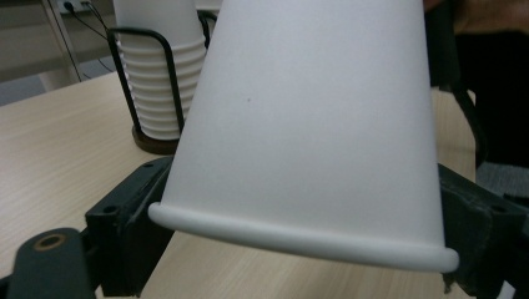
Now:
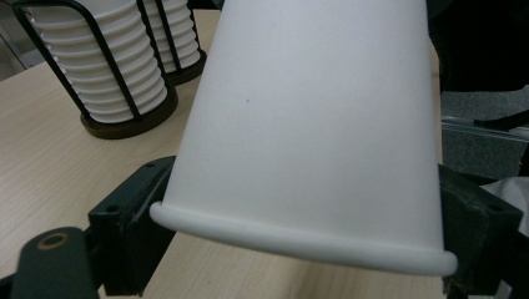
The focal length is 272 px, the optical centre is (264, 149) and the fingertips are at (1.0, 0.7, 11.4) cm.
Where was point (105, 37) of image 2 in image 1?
[175, 66]
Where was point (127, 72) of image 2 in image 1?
[186, 97]
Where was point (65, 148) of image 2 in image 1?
[113, 155]
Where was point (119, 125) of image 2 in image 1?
[166, 142]
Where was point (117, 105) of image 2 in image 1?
[169, 124]
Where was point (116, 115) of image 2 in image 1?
[166, 133]
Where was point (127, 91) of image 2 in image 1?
[181, 113]
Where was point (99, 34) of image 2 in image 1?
[171, 62]
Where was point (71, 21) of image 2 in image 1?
[151, 49]
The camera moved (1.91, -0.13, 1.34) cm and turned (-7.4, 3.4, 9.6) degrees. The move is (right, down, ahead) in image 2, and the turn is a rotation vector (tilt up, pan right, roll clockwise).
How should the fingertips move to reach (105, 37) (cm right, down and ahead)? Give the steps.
Match in image 1: (175, 66)
Lens distortion: small
With the camera's turn undone = (175, 66) rotated by (7.4, -3.4, -9.6) degrees = (135, 42)
Shift in x = 135 - 105 = 30 px
Pixels from centre = 135 - 264 = -129 px
Depth = (focal length × move right - pixels from centre × move ahead) / shift = (272 × 1.91 - (-129) × 1.34) / 30 = (519.52 - (-172.86)) / 30 = 692.38 / 30 = 23.1 cm
Right of the camera ≈ -13.7 cm
Down from the camera ≈ -9.6 cm
From the fingertips = (right, down, depth) - fingertips = (-13.7, -9.6, 23.1) - (1.0, 0.7, 11.4) = (-14.7, -10.3, 11.7) cm
Between the fingers? no
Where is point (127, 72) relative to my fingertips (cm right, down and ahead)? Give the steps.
Match in image 1: (186, 97)
Lens distortion: small
With the camera's turn undone = (186, 97) rotated by (7.4, -3.4, -9.6) degrees = (154, 74)
Shift in x = 154 - 127 = 27 px
Pixels from centre = 154 - 264 = -110 px
Depth = (focal length × move right - pixels from centre × move ahead) / shift = (272 × 1.91 - (-110) × 1.34) / 27 = (519.52 - (-147.4)) / 27 = 666.92 / 27 = 24.7 cm
Right of the camera = (x - centre x) × depth / focal length = (127 - 264) × 24.7 / 272 = -12.4 cm
Down from the camera = (y - centre y) × depth / focal length = (72 - 149) × 24.7 / 272 = -7.0 cm
From the fingertips = (right, down, depth) - fingertips = (-12.4, -7.0, 24.7) - (1.0, 0.7, 11.4) = (-13.4, -7.7, 13.3) cm
Between the fingers? no
